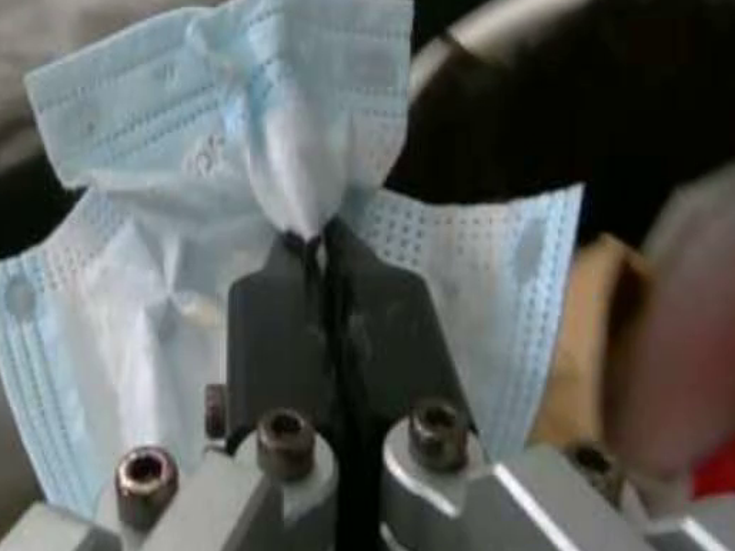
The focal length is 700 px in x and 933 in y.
Looking at this photo, what's the depth of the surface at x=73, y=283?

Its depth is about 14.2 cm.

Depth reading at the surface at x=173, y=280?

Estimated at 14.0 cm.

need distance the surface at x=149, y=183 to the blue face mask near x=236, y=174

approx 1.9 cm

Let me check the distance from the surface at x=173, y=280 to the surface at x=672, y=366.

Just about 24.8 cm.

Distance between the surface at x=136, y=264 and the surface at x=698, y=247 please

Close to 24.2 cm.

